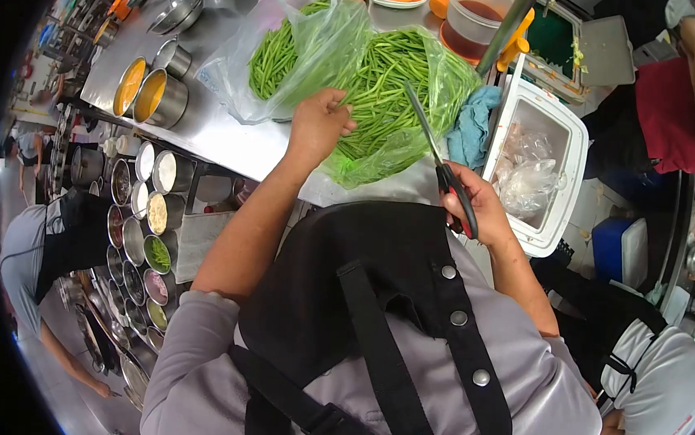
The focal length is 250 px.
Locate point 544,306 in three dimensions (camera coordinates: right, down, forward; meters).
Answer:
(0.296, 0.145, 0.283)

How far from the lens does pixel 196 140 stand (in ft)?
1.74

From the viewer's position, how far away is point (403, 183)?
455 mm

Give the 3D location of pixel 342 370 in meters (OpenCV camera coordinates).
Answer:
(-0.007, 0.108, 0.155)

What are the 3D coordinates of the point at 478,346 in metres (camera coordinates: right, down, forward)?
(0.100, 0.105, 0.162)

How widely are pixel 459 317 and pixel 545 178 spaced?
600 mm

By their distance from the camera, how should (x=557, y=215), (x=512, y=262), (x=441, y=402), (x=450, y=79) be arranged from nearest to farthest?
(x=441, y=402) < (x=512, y=262) < (x=450, y=79) < (x=557, y=215)

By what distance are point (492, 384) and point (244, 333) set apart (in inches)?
8.15

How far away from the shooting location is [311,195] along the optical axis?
1.570ft

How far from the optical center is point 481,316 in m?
0.18

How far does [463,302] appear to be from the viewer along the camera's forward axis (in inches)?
7.76

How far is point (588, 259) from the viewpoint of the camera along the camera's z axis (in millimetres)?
1069

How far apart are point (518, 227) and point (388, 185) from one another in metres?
0.42

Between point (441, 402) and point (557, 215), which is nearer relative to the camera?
point (441, 402)

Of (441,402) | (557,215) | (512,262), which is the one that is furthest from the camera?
(557,215)

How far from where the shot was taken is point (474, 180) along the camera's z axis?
309 mm

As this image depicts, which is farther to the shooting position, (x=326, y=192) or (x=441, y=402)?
(x=326, y=192)

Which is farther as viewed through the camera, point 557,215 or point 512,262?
point 557,215

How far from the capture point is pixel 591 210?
3.483 ft

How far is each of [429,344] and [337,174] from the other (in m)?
0.32

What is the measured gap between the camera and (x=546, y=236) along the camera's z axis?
21.92 inches

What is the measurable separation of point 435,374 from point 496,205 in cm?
24.2

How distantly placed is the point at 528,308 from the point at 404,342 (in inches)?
10.07
